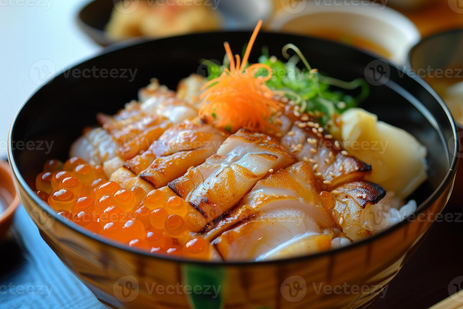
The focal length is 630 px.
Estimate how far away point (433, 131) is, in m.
0.241
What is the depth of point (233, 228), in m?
0.199
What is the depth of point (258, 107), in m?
0.238
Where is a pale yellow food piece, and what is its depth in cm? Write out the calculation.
Position in the image: (384, 151)
Opposite edges: (341, 116), (421, 182)
Span in pixels = sqrt((421 - 341)**2 + (182 - 116)**2) = 104 px
Actual span ~ 4.0 cm
Depth = focal length * actual span / span in pixels = 630 * 4.0 / 104 = 24.2 cm
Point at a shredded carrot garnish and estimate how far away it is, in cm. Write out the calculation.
Position in the image: (240, 94)
Opposite edges: (230, 131), (260, 20)
Span in pixels = sqrt((260 - 230)**2 + (131 - 20)**2) = 115 px
Actual span ~ 4.3 cm
Depth = focal length * actual span / span in pixels = 630 * 4.3 / 115 = 23.6 cm
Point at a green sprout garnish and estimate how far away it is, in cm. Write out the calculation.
Position in the image: (304, 84)
Opposite edges: (204, 61), (361, 101)
Span in pixels = sqrt((361 - 204)**2 + (101 - 61)**2) = 162 px
Actual span ~ 6.9 cm
Depth = focal length * actual span / span in pixels = 630 * 6.9 / 162 = 26.8 cm
